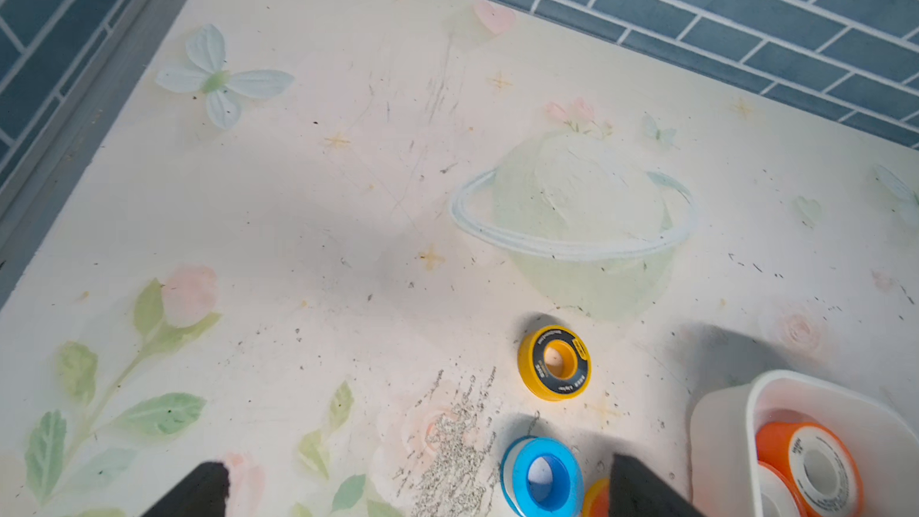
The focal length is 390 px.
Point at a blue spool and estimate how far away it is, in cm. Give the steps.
Location: (551, 510)
Opposite edges: (501, 482), (582, 482)
Apparent size = 582 - 501 = 81 px
True size ≈ 5.9 cm
Distance = focal length × true size / apparent size = 390 × 5.9 / 81 = 28.4 cm
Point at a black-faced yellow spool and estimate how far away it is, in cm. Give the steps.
Location: (555, 366)
Opposite edges: (518, 363), (590, 363)
Apparent size = 590 - 518 = 72 px
True size ≈ 5.9 cm
Distance = focal length × true size / apparent size = 390 × 5.9 / 72 = 32.0 cm
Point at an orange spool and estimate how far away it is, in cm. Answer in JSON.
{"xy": [805, 452], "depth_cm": 32.1}
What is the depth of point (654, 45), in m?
0.516
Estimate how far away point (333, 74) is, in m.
0.403
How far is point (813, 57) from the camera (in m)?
0.501
